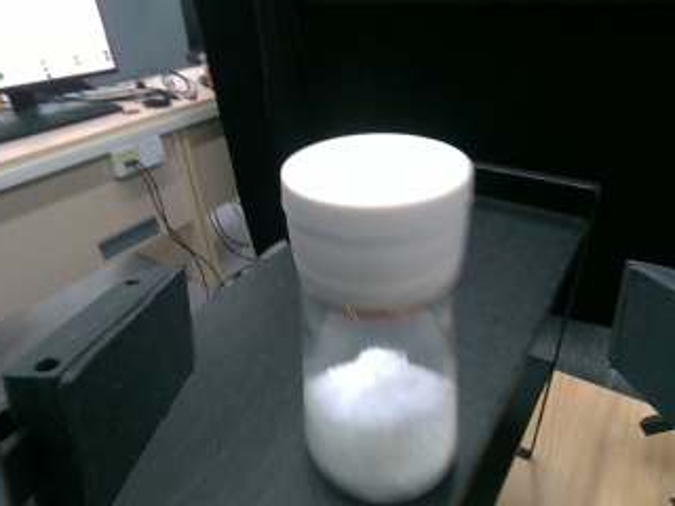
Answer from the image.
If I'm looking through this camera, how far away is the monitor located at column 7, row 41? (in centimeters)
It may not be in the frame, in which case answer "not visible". The monitor located at column 7, row 41 sits 133 centimeters from the camera.
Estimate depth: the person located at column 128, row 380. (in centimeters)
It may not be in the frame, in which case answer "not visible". not visible
